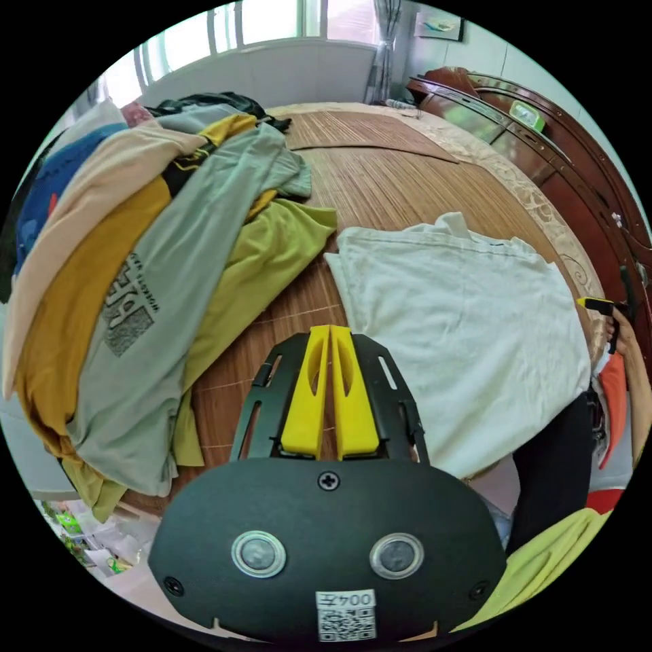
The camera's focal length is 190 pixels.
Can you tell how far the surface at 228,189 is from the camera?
Approx. 23.6 cm.

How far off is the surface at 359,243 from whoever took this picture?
Approx. 32.5 cm.

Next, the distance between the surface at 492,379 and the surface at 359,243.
Approx. 34.5 cm.

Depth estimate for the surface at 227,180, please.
Approx. 24.2 cm.

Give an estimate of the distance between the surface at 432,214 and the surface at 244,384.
Approx. 57.1 cm.

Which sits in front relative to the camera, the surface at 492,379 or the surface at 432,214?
The surface at 492,379.

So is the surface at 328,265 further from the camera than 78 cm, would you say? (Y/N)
N.

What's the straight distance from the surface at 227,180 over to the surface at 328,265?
Approx. 24.5 cm.

